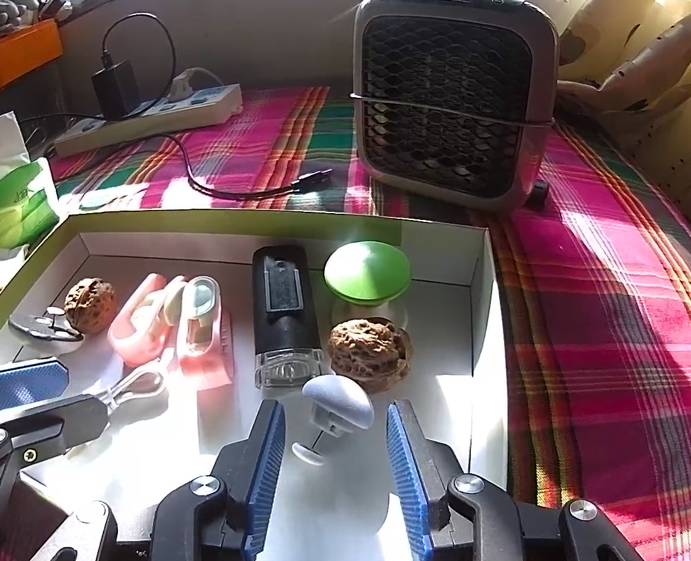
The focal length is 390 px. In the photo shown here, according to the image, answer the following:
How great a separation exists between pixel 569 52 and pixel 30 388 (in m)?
0.560

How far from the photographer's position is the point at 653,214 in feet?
0.783

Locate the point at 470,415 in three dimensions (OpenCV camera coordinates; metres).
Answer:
(0.047, 0.049, 0.132)

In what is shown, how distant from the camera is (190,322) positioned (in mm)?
145

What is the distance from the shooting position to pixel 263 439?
0.300 feet

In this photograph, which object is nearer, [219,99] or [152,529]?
[152,529]

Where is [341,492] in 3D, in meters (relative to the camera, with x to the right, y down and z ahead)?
(-0.001, 0.071, 0.115)

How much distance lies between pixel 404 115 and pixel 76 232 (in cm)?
21.2

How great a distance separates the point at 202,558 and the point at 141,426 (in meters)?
0.097

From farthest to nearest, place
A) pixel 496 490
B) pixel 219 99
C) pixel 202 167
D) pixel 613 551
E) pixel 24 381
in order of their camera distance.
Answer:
pixel 219 99
pixel 202 167
pixel 24 381
pixel 496 490
pixel 613 551

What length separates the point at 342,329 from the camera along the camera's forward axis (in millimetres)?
134

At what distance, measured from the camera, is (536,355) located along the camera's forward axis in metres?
0.153

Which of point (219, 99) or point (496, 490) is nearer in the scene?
point (496, 490)

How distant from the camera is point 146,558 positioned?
0.056 metres

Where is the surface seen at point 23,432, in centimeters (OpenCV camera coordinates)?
(-10.6, 4.7, 8.6)

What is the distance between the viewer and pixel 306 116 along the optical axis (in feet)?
1.201

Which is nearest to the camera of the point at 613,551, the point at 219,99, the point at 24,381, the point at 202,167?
the point at 613,551

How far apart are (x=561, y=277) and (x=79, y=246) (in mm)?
289

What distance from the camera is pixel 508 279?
0.187 m

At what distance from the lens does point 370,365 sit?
0.126 metres

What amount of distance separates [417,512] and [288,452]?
0.225 feet

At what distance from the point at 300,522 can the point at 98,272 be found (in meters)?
0.188

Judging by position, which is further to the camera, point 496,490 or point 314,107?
point 314,107
